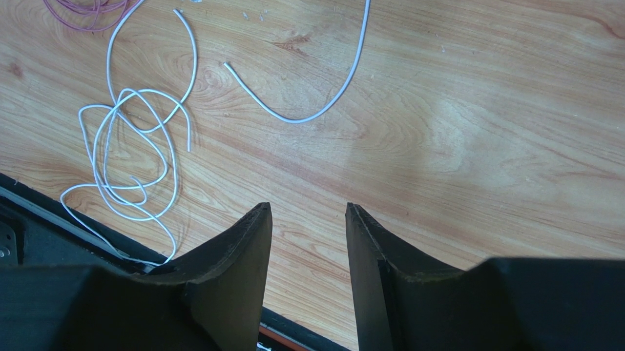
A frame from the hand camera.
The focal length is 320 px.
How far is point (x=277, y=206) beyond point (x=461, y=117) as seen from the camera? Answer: 5.5 centimetres.
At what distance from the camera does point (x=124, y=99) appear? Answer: 23.5 centimetres.
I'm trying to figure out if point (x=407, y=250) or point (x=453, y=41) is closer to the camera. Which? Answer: Point (x=407, y=250).
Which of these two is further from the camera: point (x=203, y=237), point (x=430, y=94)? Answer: Point (x=203, y=237).
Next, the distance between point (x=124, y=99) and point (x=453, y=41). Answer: 22.6 centimetres.
